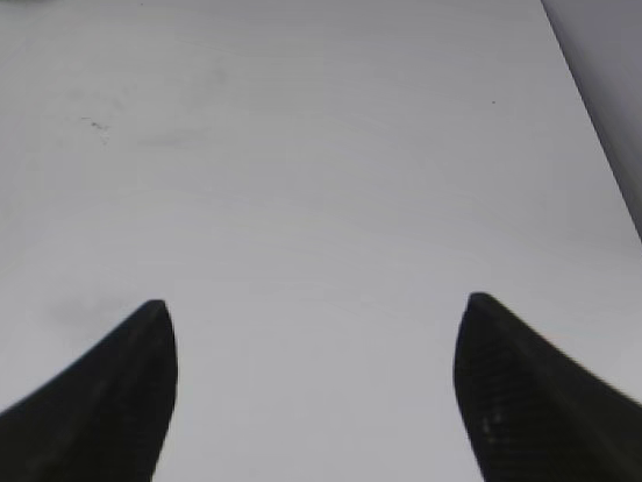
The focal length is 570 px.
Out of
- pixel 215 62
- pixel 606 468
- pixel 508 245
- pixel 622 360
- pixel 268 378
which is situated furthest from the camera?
pixel 215 62

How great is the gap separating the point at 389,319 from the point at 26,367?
0.21 metres

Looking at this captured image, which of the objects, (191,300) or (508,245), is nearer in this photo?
(191,300)

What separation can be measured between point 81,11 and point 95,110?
13.1 centimetres

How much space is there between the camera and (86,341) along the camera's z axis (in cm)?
32.5

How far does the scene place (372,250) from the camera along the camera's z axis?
15.17 inches

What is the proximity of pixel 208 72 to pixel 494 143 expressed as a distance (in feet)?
0.80

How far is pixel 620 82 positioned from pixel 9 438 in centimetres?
55.5

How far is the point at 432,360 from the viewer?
13.50 inches

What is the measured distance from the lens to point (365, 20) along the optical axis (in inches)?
21.40

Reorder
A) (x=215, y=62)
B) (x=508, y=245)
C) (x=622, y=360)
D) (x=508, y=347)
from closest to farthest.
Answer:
(x=508, y=347)
(x=622, y=360)
(x=508, y=245)
(x=215, y=62)

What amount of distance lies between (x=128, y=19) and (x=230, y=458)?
0.39 meters

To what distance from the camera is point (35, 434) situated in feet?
0.24

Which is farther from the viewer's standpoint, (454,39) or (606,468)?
(454,39)

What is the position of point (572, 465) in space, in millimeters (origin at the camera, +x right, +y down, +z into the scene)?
(32, 29, 75)

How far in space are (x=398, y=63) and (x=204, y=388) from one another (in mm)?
336

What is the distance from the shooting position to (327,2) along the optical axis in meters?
0.55

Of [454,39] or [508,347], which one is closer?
[508,347]

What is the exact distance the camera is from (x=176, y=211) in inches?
15.16

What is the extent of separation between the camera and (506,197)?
42.8cm

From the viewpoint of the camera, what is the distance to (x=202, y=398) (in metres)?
0.31

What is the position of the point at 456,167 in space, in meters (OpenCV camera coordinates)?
(0.105, -0.057, 0.441)

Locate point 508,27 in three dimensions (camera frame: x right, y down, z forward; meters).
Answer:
(0.187, -0.212, 0.564)
